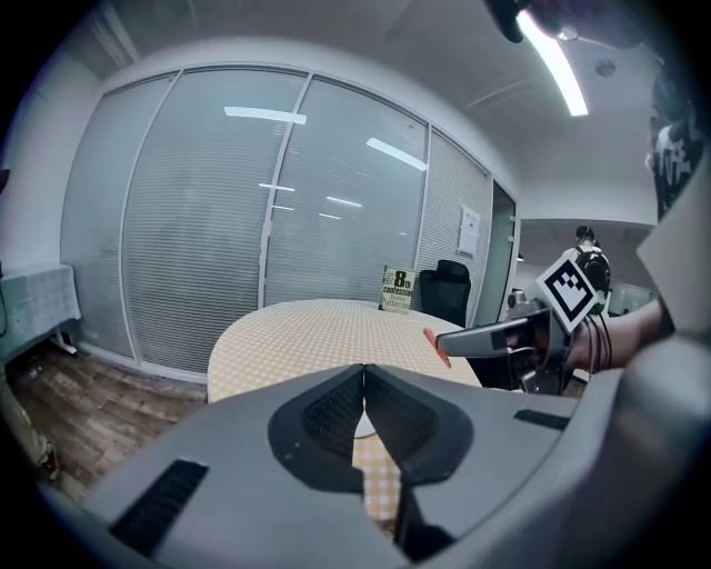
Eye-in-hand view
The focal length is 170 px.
Give me the depth of the surface at (447, 208). Answer in a sentence.
Answer: The surface at (447, 208) sits 1.34 metres from the camera.
depth from camera for the surface at (504, 246)
Answer in a sentence.
Answer: Looking through the camera, the surface at (504, 246) is about 2.07 metres away.
Depth comparison between the surface at (494, 289) and the surface at (239, 330): which is farther? Answer in a sentence.
Answer: Between the surface at (494, 289) and the surface at (239, 330), the greater distance from the camera belongs to the surface at (494, 289).
Tell me how far it is between the surface at (443, 332) and the surface at (494, 289). Answer in a sentence.
Answer: The surface at (443, 332) and the surface at (494, 289) sit about 2.30 metres from each other.
